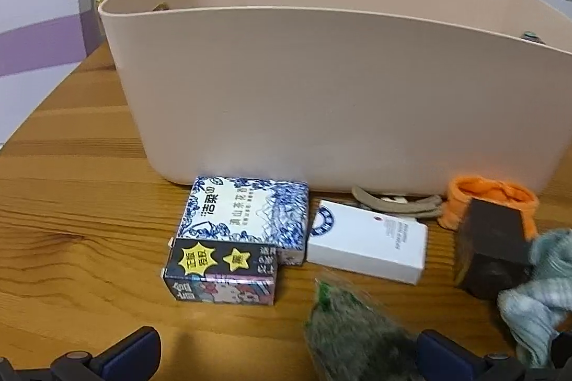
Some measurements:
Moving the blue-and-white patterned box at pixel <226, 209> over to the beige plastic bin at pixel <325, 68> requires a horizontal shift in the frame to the right.
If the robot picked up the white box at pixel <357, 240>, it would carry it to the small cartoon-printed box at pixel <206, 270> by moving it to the left in the frame.
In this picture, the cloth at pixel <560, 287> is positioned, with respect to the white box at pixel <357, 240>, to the right.
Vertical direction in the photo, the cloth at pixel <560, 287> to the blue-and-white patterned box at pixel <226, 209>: up.
